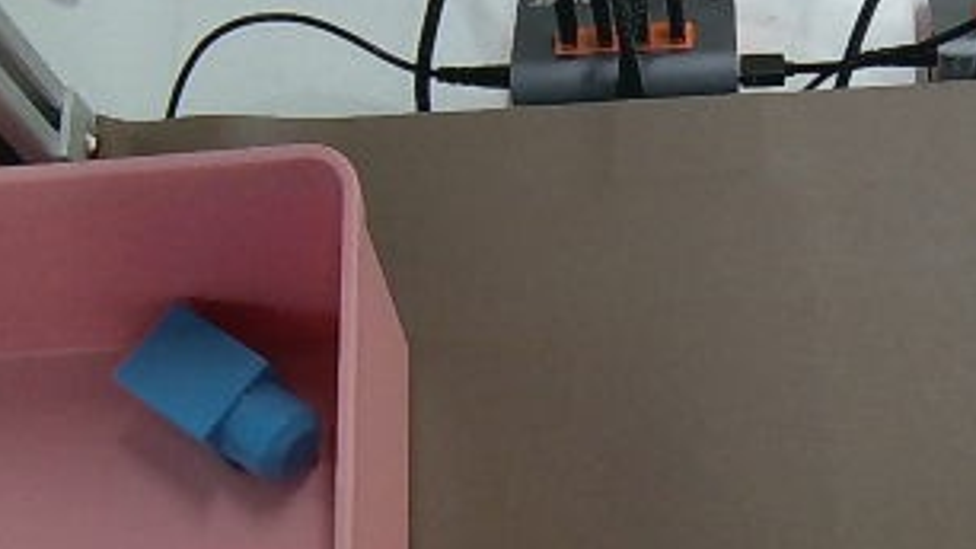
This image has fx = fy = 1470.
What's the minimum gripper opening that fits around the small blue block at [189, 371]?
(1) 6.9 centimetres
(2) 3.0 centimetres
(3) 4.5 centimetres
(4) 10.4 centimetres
(2) 3.0 centimetres
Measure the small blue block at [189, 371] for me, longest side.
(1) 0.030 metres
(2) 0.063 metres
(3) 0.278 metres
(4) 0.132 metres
(2) 0.063 metres
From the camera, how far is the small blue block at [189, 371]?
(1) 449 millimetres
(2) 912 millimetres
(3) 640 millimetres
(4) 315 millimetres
(1) 449 millimetres
